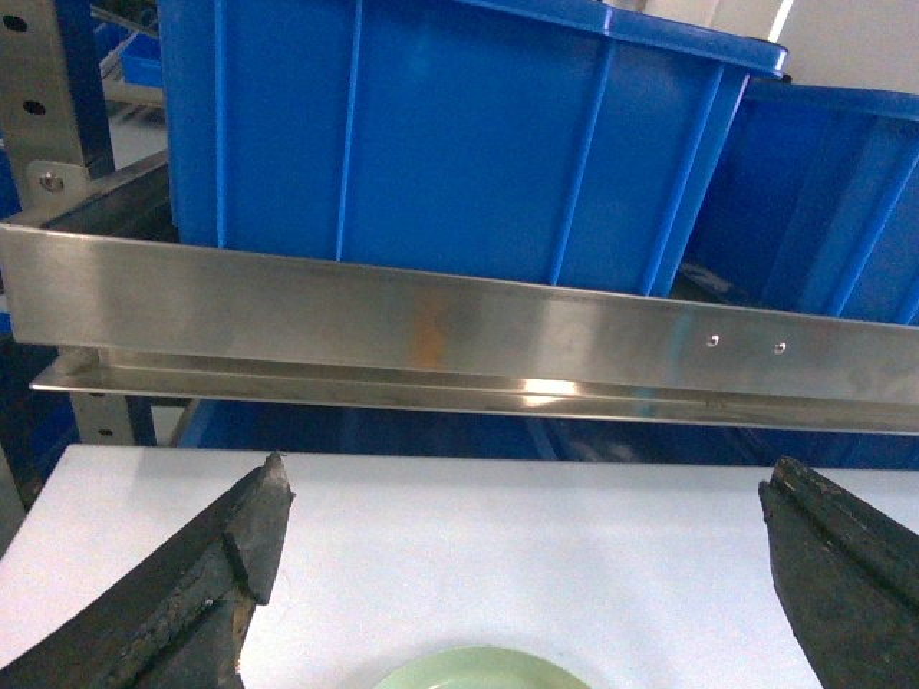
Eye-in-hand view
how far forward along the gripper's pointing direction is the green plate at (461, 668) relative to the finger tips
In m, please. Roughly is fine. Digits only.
0.11
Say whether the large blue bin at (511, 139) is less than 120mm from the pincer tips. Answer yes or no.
no
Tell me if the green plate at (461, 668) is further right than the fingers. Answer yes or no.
no
